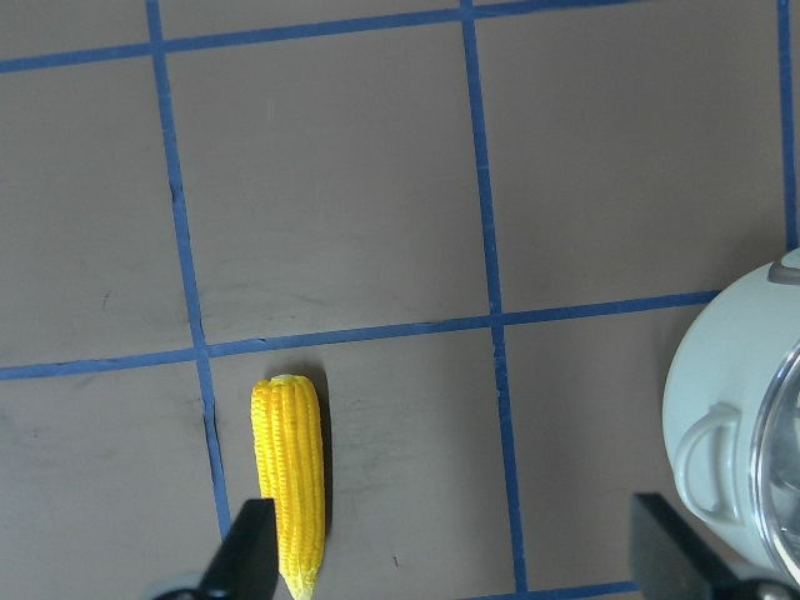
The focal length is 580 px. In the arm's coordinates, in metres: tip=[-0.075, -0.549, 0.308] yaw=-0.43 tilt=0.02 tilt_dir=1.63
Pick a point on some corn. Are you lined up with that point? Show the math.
Corn: pixel (284, 406)
Where the gripper would land: (422, 340)
Gap right in the picture ≈ -0.103 m
Gap up in the picture ≈ -0.041 m
Picture right, in the arm's axes = (cos(yaw), sin(yaw)) = (cos(-0.43), sin(-0.43)) = (0.909, -0.417)
Picture up, in the arm's axes = (-sin(yaw), cos(yaw)) = (0.417, 0.909)
Move = gap right · picture right + gap up · picture up = -0.103 · (0.909, -0.417) + (-0.041) · (0.417, 0.909) = (-0.111, 0.006) m
Target = tip + move = (-0.075, -0.549) + (-0.111, 0.006) = (-0.186, -0.543) m
Length of the move = √((-0.111)² + 0.006²) = 0.111 m
Lined up (within 0.02 m)? 0.111 ≥ 0.02, so no
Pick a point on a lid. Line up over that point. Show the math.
Lid: pixel (768, 503)
Where the gripper would land: (422, 340)
Gap right in the picture ≈ 0.198 m
Gap up in the picture ≈ -0.079 m
Picture right, in the arm's axes = (cos(yaw), sin(yaw)) = (cos(-0.43), sin(-0.43)) = (0.909, -0.417)
Picture up, in the arm's axes = (-sin(yaw), cos(yaw)) = (0.417, 0.909)
Move = gap right · picture right + gap up · picture up = 0.198 · (0.909, -0.417) + (-0.079) · (0.417, 0.909) = (0.147, -0.154) m
Target = tip + move = (-0.075, -0.549) + (0.147, -0.154) = (0.072, -0.703) m
Length of the move = √(0.147² + (-0.154)²) = 0.213 m
Lined up before moving (within 0.02 m)? 0.213 ≥ 0.02, so no
